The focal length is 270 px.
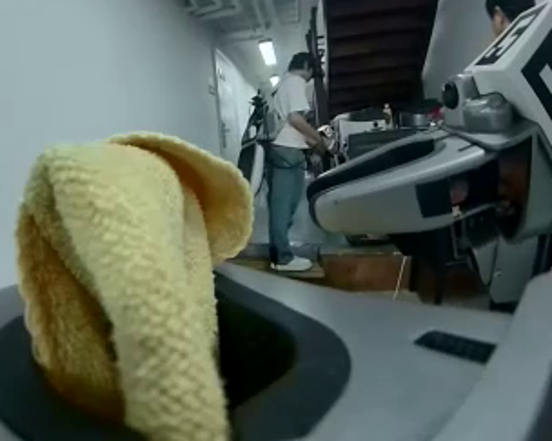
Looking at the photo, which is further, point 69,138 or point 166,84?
point 166,84

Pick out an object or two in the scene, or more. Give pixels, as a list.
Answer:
- cloth (122, 287)

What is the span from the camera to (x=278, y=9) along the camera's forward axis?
2.773m

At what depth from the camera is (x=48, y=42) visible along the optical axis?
24.76 inches

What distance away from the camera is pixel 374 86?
10.892ft

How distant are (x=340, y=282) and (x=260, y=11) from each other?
2780 mm

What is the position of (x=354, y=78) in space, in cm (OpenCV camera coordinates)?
(106.9, -163.4, 324.3)

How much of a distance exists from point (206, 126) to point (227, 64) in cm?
133.2

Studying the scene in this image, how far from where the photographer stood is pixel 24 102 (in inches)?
23.40

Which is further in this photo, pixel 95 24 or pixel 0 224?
pixel 95 24

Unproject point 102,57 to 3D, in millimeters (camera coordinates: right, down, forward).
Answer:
(-795, -767, 965)

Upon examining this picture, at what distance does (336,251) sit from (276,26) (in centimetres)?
282.1

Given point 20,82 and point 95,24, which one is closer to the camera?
point 20,82

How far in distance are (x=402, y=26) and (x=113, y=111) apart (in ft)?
10.156

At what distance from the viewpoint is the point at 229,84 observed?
3319mm

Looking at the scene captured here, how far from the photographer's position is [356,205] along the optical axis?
160 millimetres

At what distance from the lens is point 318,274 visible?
2.088m

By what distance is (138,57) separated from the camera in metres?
1.280
